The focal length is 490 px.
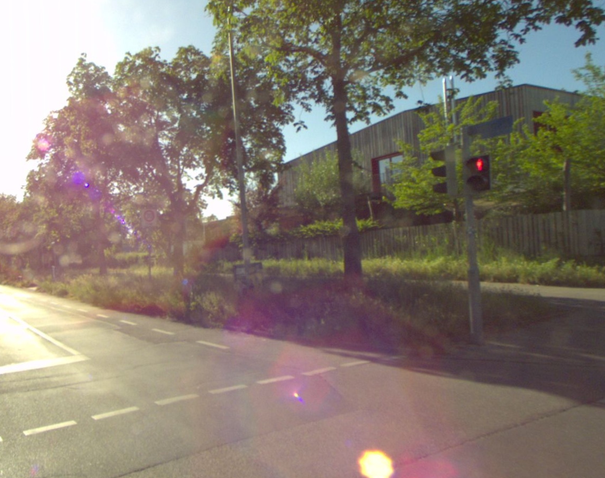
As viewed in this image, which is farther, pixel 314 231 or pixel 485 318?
pixel 314 231

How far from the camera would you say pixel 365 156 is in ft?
105

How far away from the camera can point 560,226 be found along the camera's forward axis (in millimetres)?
18047

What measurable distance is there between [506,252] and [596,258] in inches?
90.3

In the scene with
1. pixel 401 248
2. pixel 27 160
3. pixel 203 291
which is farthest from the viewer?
pixel 27 160

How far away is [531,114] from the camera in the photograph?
1033 inches

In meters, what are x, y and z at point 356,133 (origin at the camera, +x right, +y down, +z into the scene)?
(2.77, -6.49, 32.43)

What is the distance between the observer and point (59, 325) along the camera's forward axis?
11.7 m

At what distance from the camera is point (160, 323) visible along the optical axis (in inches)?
465

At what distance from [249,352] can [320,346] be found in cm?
121

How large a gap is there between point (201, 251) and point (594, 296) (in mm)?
28055

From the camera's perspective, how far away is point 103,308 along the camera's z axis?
15.8 metres

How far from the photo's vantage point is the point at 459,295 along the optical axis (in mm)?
11016

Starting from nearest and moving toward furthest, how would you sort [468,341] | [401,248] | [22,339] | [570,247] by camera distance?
[468,341] < [22,339] < [570,247] < [401,248]

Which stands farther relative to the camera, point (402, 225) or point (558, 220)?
point (402, 225)

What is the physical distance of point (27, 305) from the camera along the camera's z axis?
56.5ft

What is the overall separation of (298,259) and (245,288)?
15.3 metres

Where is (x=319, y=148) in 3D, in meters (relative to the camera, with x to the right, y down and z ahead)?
(0.62, -6.10, 34.83)

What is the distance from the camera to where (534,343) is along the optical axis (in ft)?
30.0

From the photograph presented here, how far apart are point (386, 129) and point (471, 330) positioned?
23.3 meters

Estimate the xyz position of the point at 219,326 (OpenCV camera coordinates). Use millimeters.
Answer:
(-1891, 1928, 10602)

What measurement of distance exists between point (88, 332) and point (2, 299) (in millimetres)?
13288

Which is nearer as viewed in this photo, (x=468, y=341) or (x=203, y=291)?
(x=468, y=341)
